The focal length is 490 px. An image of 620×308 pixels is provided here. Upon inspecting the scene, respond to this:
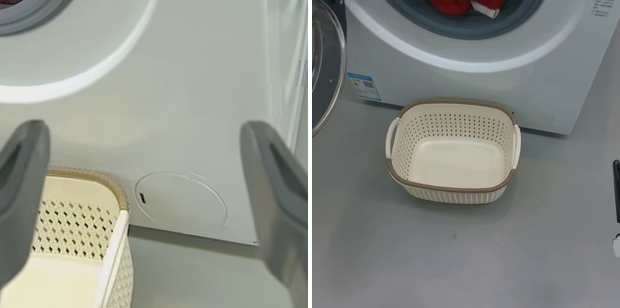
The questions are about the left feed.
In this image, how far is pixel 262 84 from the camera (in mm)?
435

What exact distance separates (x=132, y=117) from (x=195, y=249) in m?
0.213

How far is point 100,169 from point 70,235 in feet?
0.336

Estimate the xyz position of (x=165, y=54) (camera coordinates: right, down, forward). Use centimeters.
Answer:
(0.9, -9.1, 44.0)

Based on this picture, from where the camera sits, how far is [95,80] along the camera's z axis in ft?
1.594

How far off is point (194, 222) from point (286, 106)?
6.78 inches

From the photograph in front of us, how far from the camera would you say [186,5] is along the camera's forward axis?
404 millimetres

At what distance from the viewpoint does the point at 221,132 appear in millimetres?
484

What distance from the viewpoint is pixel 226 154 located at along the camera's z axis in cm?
50.0

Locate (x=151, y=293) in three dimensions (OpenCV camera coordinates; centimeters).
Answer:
(-0.4, 16.4, 58.7)

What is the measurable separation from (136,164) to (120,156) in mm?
21

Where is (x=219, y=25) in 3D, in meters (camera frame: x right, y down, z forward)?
(0.054, -0.108, 0.408)

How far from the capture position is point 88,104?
508mm

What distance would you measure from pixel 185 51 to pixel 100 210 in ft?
0.748

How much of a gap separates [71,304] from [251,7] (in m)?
0.399

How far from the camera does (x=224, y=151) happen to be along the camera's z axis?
499mm

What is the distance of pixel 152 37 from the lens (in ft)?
1.419

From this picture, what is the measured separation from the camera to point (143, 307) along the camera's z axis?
57.4 cm
